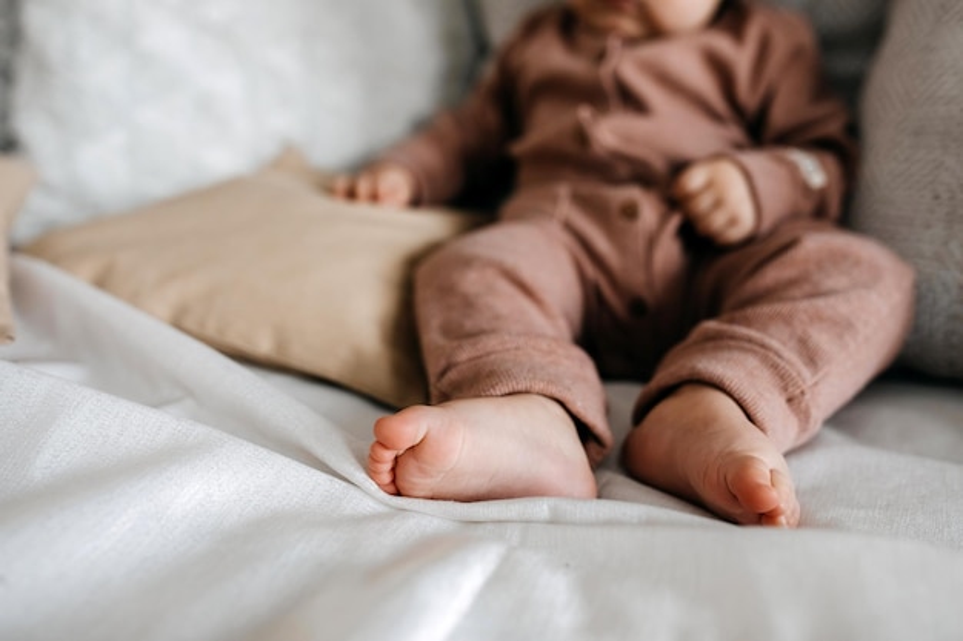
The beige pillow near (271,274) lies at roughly 0.765 m from the camera.
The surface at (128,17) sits 0.876 m from the camera.
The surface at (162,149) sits 0.897 m from the camera.
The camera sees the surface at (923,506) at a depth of 0.618 m.
